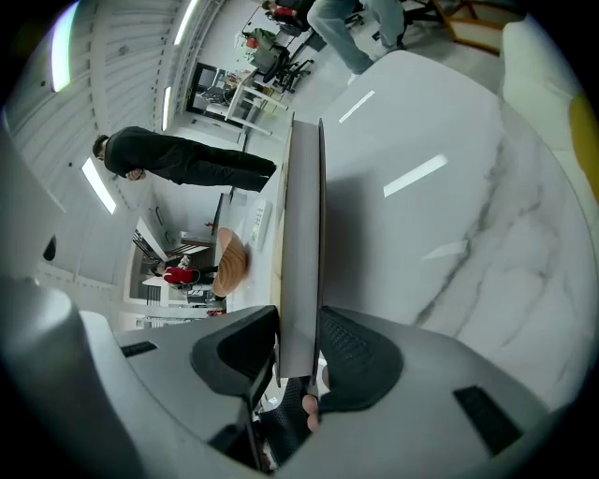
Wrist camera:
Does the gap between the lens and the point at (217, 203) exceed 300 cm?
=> yep
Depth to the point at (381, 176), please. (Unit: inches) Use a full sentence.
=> From where the picture was taken, the point at (381, 176) is about 5.1 in away.
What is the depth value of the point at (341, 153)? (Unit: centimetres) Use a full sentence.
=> The point at (341, 153) has a depth from the camera of 17.8 cm.
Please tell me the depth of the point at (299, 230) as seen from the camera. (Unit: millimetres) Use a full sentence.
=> The distance between the lens and the point at (299, 230) is 103 mm.
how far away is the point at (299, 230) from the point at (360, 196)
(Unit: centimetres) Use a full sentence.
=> The segment joining the point at (360, 196) and the point at (299, 230) has a length of 9.2 cm.
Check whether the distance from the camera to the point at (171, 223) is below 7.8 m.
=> yep
